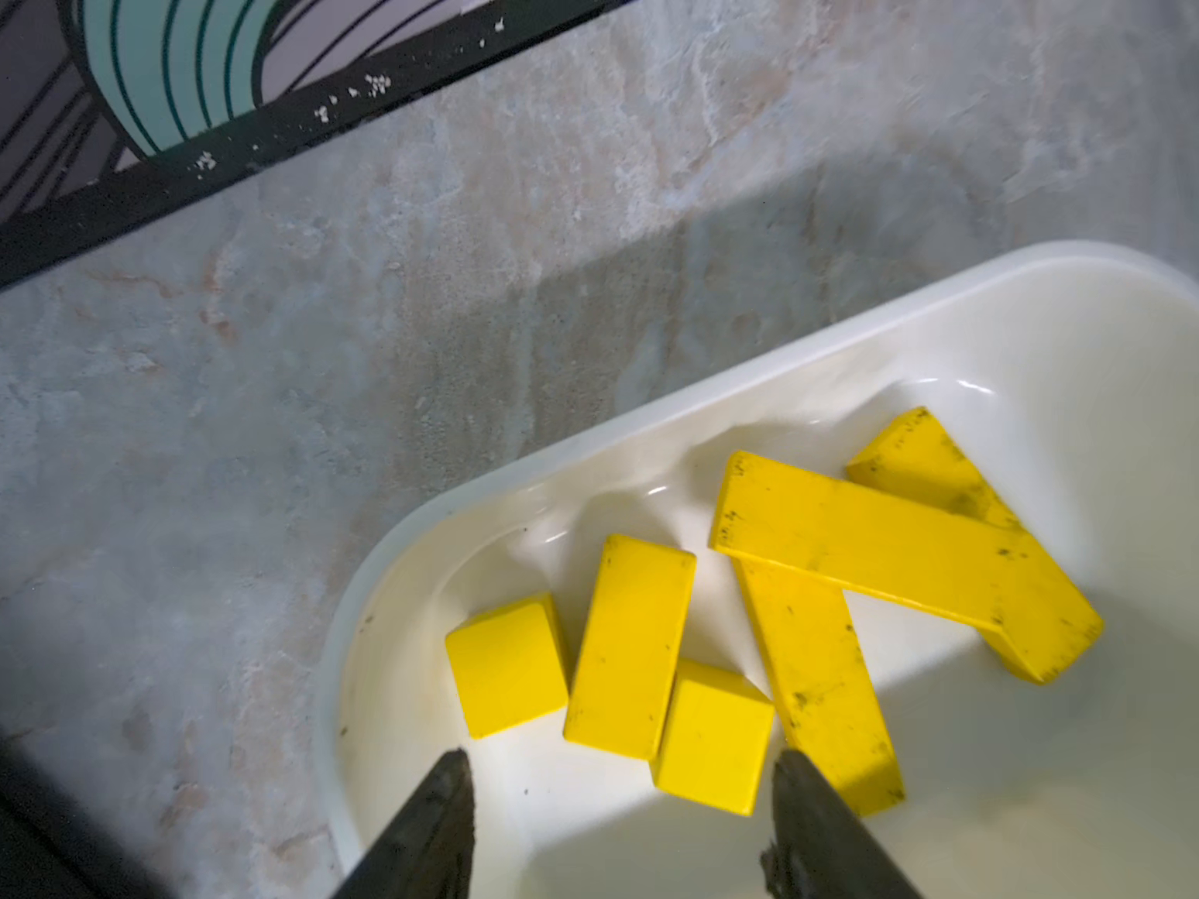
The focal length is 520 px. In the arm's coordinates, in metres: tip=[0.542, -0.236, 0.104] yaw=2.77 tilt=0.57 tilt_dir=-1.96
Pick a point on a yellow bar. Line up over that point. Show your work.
Yellow bar: at (896, 550)
Going straight down, the gripper lands at: (619, 679)
Error right in the image ≈ 0.084 m
Error up in the image ≈ 0.034 m
Image right, in the arm's axes = (cos(yaw), sin(yaw)) = (cos(2.77), sin(2.77)) = (-0.932, 0.363)
Image up, in the arm's axes = (-sin(yaw), cos(yaw)) = (-0.363, -0.932)
Move = error right * image right + error up * image up = 0.084 * (-0.932, 0.363) + 0.034 * (-0.363, -0.932) = (-0.091, -0.001) m
New position = tip + move = (0.542, -0.236) + (-0.091, -0.001) = (0.451, -0.237) m
Length of the move = sqrt((-0.091)^2 + (-0.001)^2) = 0.091 m
Lined up before moving (within 0.02 m)? 0.091 >= 0.02, so no
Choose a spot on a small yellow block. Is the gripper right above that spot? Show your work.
Small yellow block: at (643, 585)
Going straight down, the gripper lands at: (619, 679)
Error right in the image ≈ 0.007 m
Error up in the image ≈ 0.025 m
Image right, in the arm's axes = (cos(yaw), sin(yaw)) = (cos(2.77), sin(2.77)) = (-0.932, 0.363)
Image up, in the arm's axes = (-sin(yaw), cos(yaw)) = (-0.363, -0.932)
Move = error right * image right + error up * image up = 0.007 * (-0.932, 0.363) + 0.025 * (-0.363, -0.932) = (-0.016, -0.021) m
New position = tip + move = (0.542, -0.236) + (-0.016, -0.021) = (0.526, -0.257) m
Length of the move = sqrt((-0.016)^2 + (-0.021)^2) = 0.026 m
Lined up (within 0.02 m)? 0.026 >= 0.02, so no
